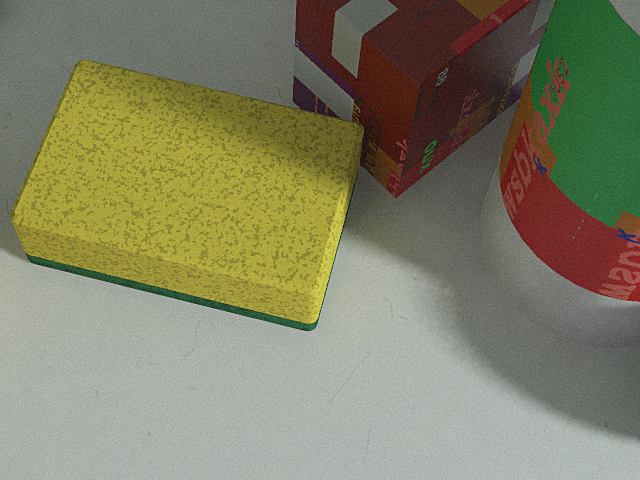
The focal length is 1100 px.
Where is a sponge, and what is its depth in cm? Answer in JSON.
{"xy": [190, 193], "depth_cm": 37.5}
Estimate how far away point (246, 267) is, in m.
0.363
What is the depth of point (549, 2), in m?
0.384
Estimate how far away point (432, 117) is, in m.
0.381
